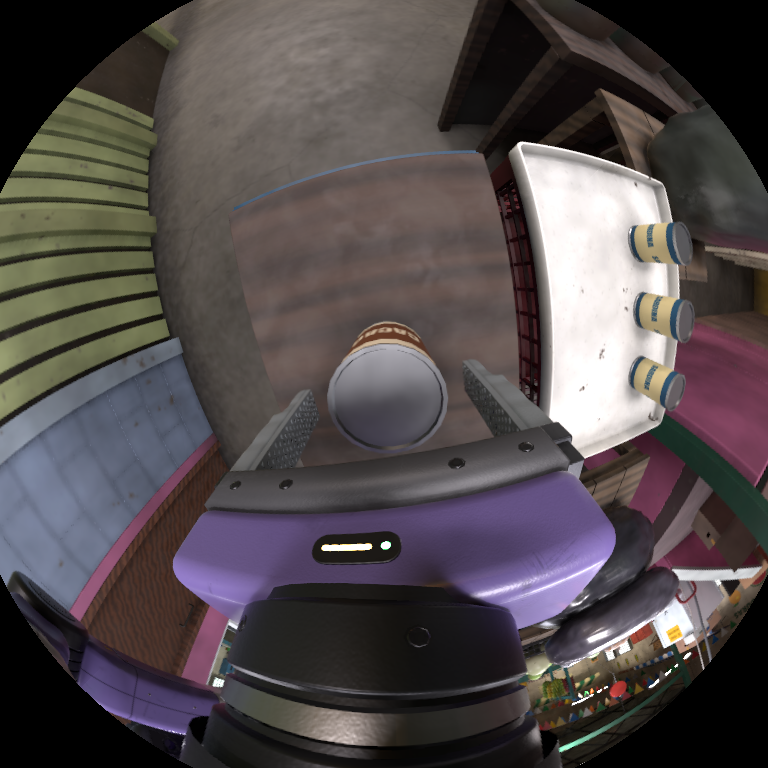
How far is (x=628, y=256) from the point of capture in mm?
211

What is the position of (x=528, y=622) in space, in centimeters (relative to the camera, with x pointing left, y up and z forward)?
(-3.9, -6.5, 4.1)

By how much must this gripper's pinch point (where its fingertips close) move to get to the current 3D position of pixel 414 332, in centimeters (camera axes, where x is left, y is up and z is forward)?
(-2.6, 5.4, 5.8)

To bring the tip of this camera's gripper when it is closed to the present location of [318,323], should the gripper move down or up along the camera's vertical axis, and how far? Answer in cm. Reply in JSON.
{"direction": "up", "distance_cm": 6.8}

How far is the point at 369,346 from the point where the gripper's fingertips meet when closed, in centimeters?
4.2

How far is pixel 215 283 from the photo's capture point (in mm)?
1081

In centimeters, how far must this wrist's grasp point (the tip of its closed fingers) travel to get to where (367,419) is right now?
2.6

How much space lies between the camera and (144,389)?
91.4cm

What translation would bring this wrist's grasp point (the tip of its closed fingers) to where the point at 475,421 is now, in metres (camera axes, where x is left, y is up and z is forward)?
(-0.107, -0.041, 0.110)

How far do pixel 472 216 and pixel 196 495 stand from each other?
1.729 m

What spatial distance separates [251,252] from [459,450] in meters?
0.281

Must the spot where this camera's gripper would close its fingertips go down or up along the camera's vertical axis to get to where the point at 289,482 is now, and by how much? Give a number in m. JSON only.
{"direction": "down", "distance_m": 0.025}

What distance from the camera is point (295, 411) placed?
154mm

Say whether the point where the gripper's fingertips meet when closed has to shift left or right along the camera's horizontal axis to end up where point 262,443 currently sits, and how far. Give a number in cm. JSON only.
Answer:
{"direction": "left", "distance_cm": 6.5}

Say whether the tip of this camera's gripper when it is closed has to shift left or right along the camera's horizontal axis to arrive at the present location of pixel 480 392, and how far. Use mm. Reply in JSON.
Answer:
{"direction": "right", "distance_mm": 52}

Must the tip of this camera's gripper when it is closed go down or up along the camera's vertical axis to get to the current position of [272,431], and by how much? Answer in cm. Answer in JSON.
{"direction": "down", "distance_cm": 2.1}

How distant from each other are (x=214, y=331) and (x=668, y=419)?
6.491 feet

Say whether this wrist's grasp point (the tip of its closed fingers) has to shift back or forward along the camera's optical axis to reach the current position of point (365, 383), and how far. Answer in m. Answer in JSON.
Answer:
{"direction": "back", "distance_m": 0.019}

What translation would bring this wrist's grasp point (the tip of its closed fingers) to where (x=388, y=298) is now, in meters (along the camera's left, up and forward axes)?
(-0.002, 0.090, 0.062)

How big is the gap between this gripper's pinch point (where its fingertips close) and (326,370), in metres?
0.114
